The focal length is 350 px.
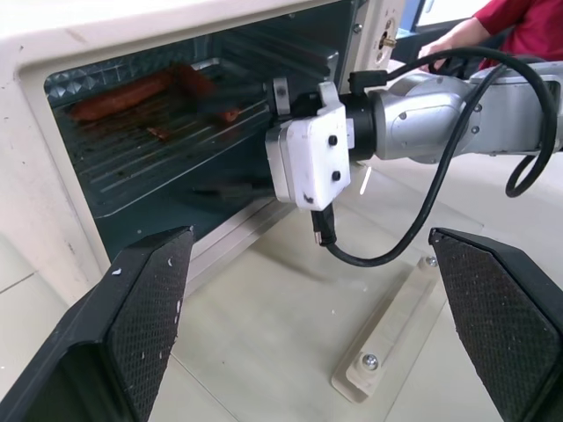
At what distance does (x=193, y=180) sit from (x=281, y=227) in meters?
0.087

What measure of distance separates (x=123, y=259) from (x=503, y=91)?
0.231m

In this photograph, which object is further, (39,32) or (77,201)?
(77,201)

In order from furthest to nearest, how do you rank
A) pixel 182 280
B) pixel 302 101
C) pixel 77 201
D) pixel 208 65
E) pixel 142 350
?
pixel 208 65 > pixel 302 101 > pixel 77 201 > pixel 182 280 > pixel 142 350

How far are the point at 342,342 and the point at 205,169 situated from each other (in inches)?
6.55

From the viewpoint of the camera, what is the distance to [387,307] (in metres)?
0.266

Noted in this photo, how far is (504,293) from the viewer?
0.071m

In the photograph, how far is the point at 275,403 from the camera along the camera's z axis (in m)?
0.211

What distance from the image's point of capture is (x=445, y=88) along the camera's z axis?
0.718 ft

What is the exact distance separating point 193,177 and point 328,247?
0.120 m

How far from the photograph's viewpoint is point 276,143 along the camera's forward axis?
18.9 cm

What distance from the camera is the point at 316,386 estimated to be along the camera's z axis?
0.220 metres

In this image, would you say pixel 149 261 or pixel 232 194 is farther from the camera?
pixel 232 194

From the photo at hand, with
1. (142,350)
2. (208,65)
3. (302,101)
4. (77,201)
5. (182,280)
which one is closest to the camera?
(142,350)

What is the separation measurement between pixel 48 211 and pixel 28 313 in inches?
5.46

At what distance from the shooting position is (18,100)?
11.4 cm

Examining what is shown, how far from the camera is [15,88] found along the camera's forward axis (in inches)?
4.35

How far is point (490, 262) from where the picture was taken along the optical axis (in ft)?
0.248

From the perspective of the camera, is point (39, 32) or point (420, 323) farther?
point (420, 323)

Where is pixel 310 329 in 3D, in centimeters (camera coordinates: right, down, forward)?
(2.0, 8.4, 24.7)

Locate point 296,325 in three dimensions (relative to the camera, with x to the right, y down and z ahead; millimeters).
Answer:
(9, 82, 249)

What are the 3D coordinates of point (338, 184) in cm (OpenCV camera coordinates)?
(3.2, -1.6, 20.0)

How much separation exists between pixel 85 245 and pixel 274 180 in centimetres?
10.4
